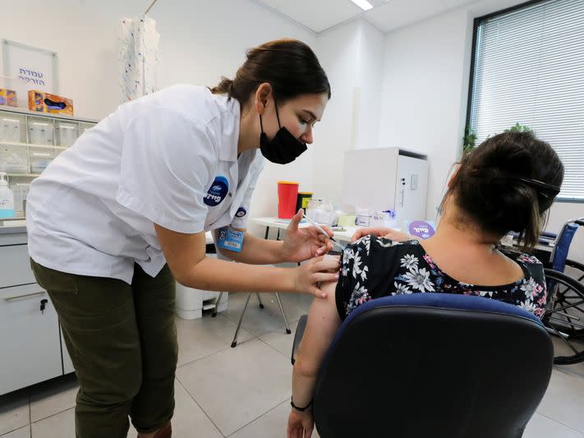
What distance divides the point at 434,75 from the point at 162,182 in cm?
313

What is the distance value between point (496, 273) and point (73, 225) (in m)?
0.95

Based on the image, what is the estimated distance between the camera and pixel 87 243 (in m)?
0.75

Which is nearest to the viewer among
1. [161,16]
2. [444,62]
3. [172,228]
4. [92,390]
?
[172,228]

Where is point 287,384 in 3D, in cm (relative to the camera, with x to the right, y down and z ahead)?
(-2, 88, 164)

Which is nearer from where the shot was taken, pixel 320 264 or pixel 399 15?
pixel 320 264

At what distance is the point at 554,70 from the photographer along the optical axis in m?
2.52

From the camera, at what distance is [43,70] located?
192 centimetres

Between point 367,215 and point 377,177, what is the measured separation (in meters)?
0.44

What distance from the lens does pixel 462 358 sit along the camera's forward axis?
45 cm

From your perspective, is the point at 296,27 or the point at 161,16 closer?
the point at 161,16

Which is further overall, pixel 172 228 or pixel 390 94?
pixel 390 94

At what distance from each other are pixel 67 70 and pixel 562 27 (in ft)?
12.2

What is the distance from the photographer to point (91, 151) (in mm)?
746

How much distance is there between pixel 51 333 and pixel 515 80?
12.4 ft

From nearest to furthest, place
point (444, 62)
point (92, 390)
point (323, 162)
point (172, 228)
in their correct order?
point (172, 228) → point (92, 390) → point (444, 62) → point (323, 162)

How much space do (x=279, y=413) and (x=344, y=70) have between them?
10.1 feet

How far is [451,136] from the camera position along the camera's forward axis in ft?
9.35

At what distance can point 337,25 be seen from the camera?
126 inches

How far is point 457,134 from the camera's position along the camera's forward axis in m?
2.82

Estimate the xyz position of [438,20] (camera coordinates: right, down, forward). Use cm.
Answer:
(139, -188, 291)

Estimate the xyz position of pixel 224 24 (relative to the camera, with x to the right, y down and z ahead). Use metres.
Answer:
(-0.60, -1.73, 2.75)

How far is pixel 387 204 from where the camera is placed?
2.62 metres
